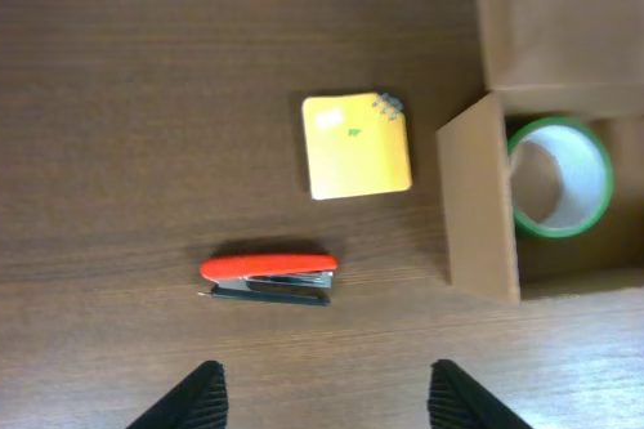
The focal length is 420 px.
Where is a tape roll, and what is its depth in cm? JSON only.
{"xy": [554, 139], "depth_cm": 33.2}
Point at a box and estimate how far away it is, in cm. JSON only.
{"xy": [629, 65], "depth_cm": 26.3}
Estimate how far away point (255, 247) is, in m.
0.341
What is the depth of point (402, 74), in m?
0.353
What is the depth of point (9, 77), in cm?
32.4
